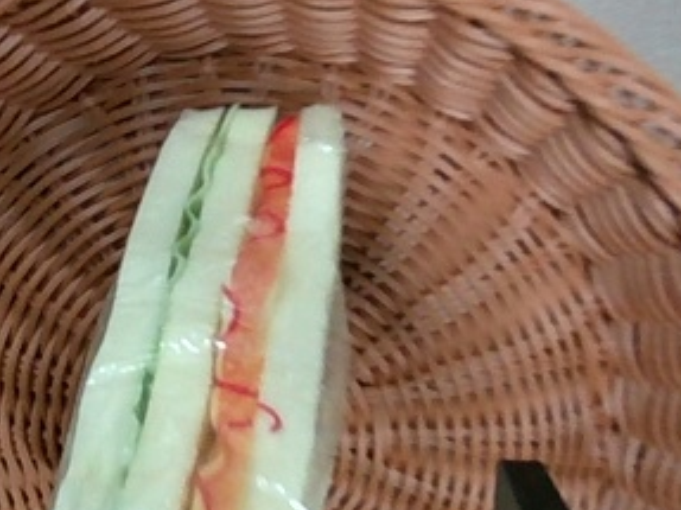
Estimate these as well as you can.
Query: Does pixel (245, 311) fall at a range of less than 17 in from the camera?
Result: Yes.
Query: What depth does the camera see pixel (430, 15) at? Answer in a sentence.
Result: Judging by eye, pixel (430, 15) is 8.6 in from the camera.
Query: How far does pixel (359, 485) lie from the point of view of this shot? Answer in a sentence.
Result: The distance between the camera and pixel (359, 485) comes out to 11.1 in.
